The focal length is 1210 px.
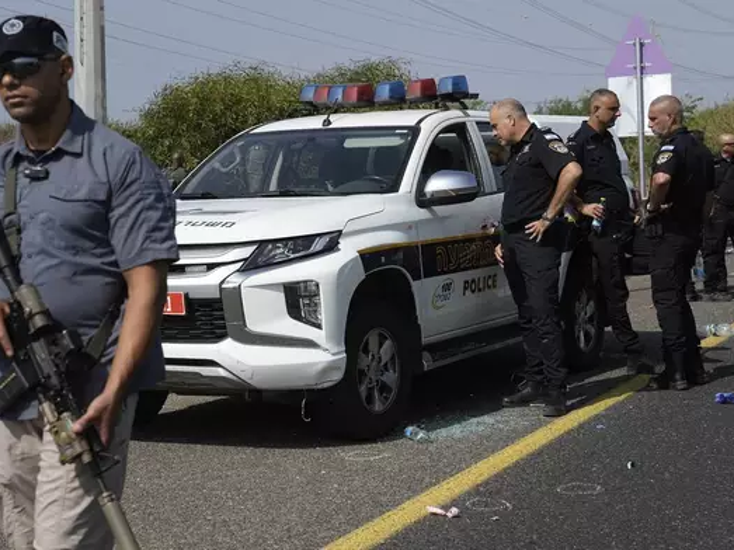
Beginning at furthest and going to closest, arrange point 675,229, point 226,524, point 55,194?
point 675,229
point 226,524
point 55,194

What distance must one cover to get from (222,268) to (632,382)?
3548 mm

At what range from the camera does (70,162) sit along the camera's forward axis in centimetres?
308

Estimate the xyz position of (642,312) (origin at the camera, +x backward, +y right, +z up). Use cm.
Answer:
(-1258, 285, -39)

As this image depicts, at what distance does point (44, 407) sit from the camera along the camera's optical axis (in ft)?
9.65

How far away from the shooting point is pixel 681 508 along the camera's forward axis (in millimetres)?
5378

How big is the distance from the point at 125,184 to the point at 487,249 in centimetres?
505

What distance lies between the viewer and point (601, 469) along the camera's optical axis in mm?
6073

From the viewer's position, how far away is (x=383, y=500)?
5575 mm

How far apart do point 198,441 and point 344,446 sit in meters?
0.87

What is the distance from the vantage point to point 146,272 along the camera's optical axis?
120 inches

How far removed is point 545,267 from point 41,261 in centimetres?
477

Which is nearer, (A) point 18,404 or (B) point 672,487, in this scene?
(A) point 18,404

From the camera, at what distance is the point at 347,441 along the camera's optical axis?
22.3 feet

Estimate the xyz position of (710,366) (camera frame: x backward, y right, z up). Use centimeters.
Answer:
(-915, 259, -69)

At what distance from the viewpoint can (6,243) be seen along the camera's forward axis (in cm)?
301

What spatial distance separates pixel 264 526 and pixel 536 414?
2.76 metres

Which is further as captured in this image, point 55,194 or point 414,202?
point 414,202

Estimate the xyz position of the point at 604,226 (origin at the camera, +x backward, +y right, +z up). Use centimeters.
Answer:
(-849, 166, 34)

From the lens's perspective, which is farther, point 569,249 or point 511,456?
point 569,249

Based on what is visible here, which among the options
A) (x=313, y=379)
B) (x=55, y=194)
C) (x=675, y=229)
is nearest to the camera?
(x=55, y=194)

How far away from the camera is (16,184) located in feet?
10.2

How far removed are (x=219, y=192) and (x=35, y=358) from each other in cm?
478
